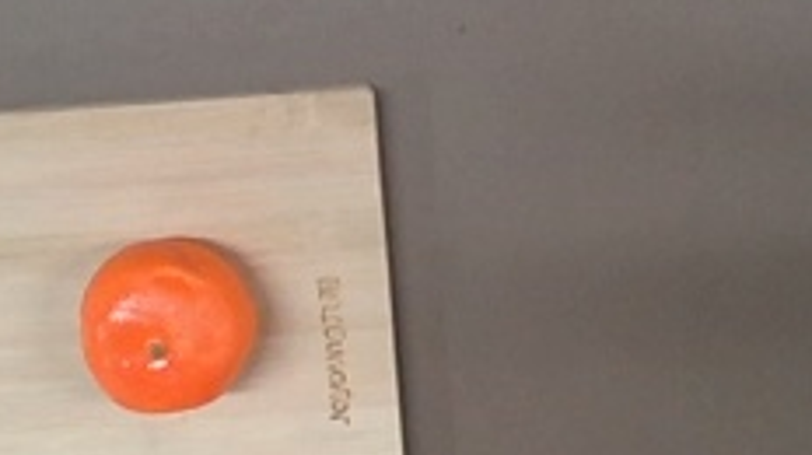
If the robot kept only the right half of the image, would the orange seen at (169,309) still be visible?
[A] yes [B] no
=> [B]
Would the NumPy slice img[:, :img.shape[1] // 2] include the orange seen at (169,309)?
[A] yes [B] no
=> [A]
